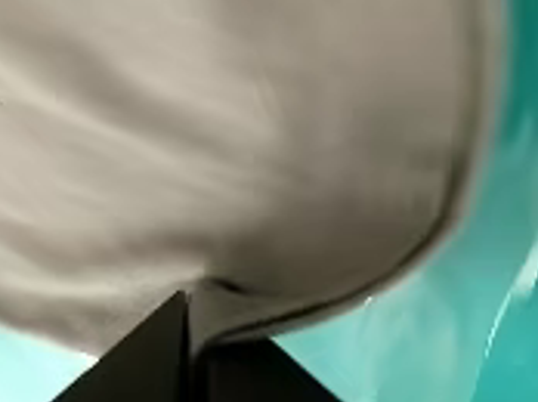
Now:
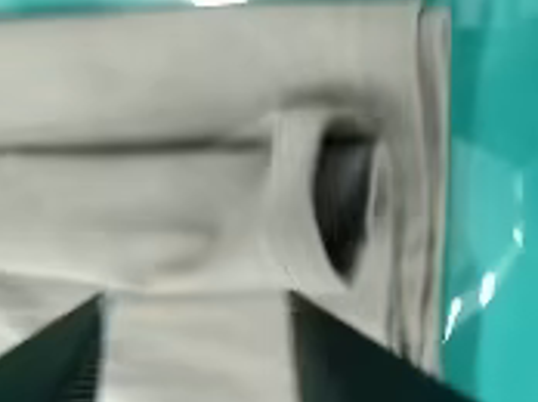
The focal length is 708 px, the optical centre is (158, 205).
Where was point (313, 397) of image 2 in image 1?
on the gripper
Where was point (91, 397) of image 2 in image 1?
on the gripper
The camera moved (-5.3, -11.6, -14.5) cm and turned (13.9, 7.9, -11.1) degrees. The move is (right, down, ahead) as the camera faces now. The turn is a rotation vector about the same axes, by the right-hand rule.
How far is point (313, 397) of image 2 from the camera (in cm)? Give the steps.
In image 1: it moves with the camera, so can't triangulate
Depth by eye ~ 14.1 cm
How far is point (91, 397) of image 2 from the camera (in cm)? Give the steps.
In image 1: it moves with the camera, so can't triangulate
Depth by eye ~ 15.1 cm
